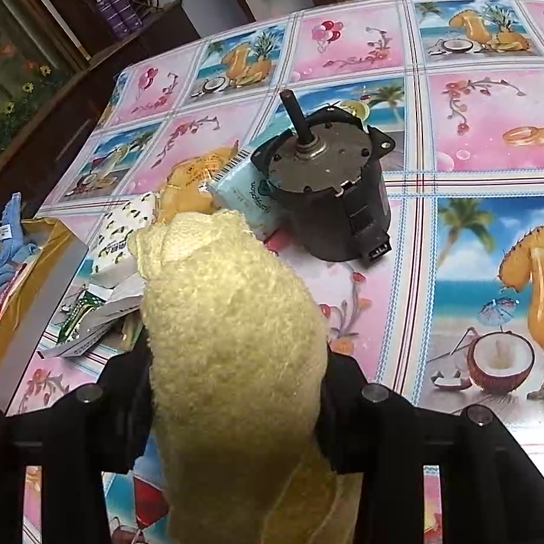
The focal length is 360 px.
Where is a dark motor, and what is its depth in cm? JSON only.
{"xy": [331, 197], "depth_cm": 16.1}
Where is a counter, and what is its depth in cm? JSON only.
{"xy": [502, 185], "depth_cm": 17.2}
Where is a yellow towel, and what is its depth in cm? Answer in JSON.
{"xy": [230, 350], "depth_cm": 7.7}
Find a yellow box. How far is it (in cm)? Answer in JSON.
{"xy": [24, 303], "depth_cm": 26.8}
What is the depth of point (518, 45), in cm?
23.1
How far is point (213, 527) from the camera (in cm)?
6.7
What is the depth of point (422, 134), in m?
0.229
